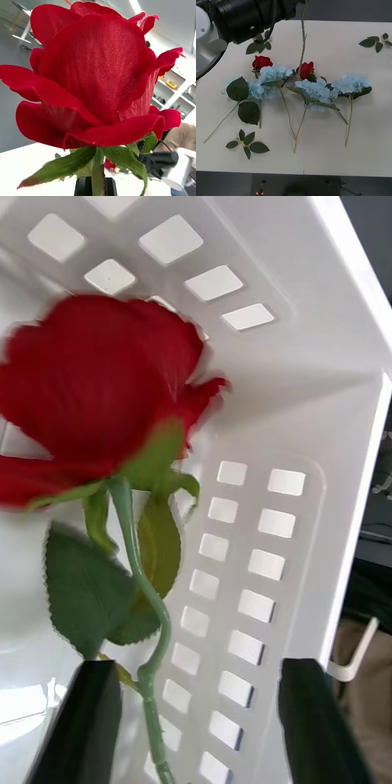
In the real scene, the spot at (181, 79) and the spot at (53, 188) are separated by 5540 mm, point to point.
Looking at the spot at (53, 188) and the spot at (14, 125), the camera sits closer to the spot at (53, 188).
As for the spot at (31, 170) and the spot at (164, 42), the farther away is the spot at (164, 42).
